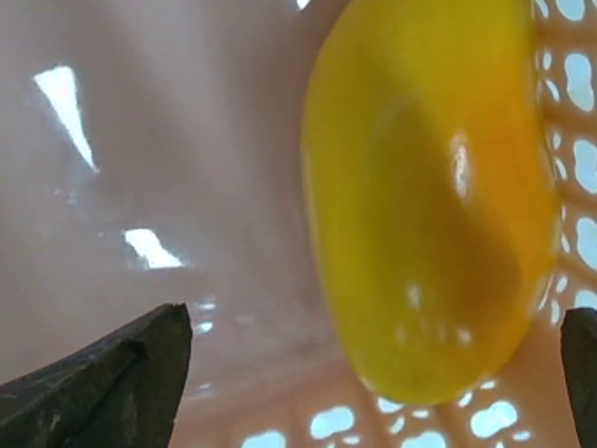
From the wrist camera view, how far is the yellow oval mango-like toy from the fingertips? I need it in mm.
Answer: Around 30 millimeters
